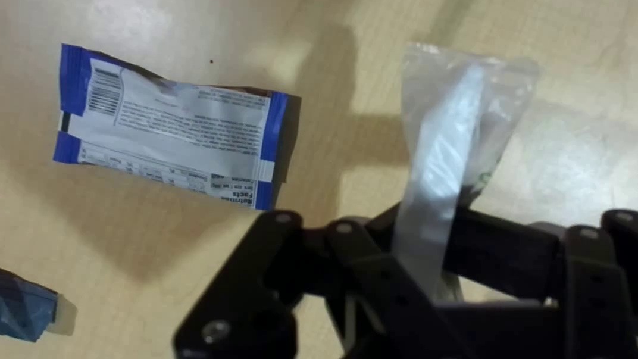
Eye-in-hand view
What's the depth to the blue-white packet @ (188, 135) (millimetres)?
about 248 millimetres
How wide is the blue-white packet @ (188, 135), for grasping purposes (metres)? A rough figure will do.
about 0.06 metres
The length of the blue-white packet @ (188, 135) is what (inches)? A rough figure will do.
about 5 inches
